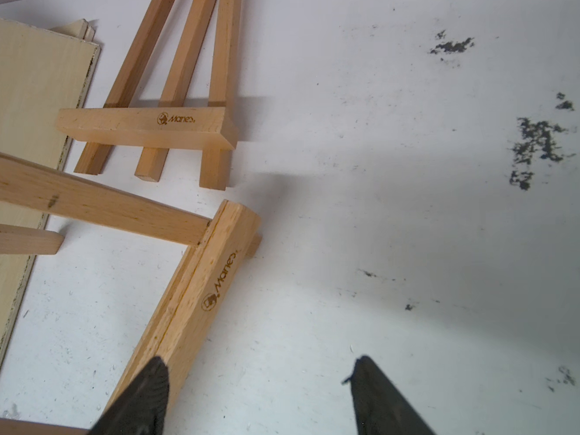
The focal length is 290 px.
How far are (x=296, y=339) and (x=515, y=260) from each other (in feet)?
0.459

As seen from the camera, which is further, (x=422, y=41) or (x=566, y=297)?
(x=422, y=41)

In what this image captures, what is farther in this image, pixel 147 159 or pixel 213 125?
pixel 147 159

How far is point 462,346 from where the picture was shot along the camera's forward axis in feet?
0.603

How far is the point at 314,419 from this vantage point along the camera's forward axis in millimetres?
190

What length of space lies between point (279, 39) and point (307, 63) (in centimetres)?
4.3

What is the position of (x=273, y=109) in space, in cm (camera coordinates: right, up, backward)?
(-1.6, 9.0, -25.8)

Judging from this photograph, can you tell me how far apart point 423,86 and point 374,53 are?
0.050 metres

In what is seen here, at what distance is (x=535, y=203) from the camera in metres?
0.195

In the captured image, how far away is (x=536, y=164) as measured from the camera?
0.659ft

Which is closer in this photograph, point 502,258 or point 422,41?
point 502,258

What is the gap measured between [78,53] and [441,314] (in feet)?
1.509

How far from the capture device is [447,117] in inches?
8.72

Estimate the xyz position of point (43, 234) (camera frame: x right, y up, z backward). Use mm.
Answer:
(-232, -15, -252)

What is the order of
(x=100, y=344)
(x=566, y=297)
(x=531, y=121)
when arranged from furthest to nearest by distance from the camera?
(x=100, y=344) → (x=531, y=121) → (x=566, y=297)

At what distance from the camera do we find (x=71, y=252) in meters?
0.271

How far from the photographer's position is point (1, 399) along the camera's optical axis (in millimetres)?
245

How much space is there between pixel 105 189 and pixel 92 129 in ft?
0.479

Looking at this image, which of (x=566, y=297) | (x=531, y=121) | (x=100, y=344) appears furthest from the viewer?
(x=100, y=344)

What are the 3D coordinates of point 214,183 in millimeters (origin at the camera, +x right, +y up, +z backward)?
(-62, 26, -231)

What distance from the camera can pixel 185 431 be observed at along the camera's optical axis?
8.04 inches

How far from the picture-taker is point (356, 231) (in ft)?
0.704

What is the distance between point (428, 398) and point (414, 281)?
0.197 feet
